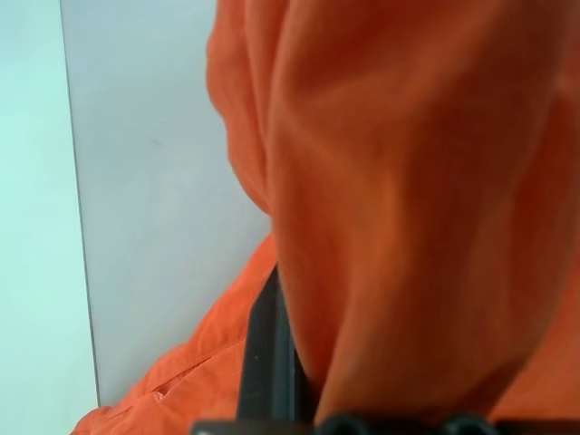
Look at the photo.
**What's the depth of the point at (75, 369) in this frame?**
10.0 inches

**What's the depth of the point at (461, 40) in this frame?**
2.5 inches

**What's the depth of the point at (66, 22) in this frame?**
15.4 inches

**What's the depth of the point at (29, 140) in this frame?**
13.7 inches

